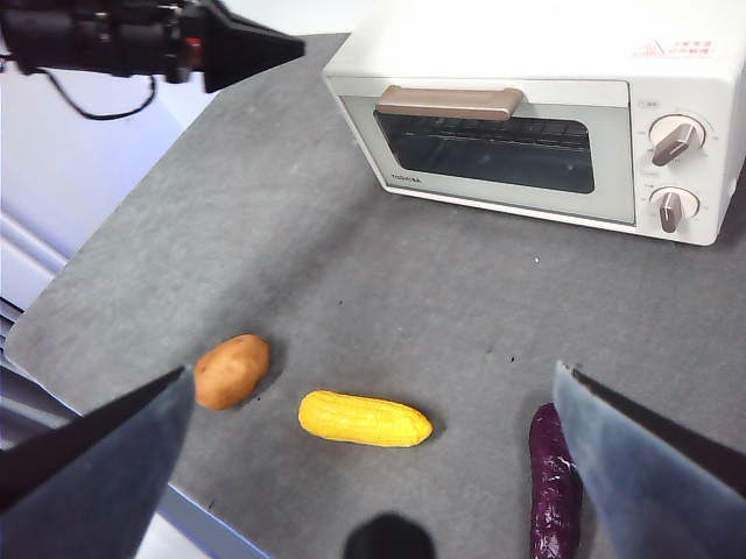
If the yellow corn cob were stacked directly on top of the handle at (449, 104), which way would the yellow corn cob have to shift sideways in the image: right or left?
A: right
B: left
A: right
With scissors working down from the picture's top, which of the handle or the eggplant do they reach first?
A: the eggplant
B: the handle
B: the handle
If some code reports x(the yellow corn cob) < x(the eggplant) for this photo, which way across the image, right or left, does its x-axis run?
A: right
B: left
A: right
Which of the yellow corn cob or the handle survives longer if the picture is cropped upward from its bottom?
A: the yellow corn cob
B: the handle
B: the handle
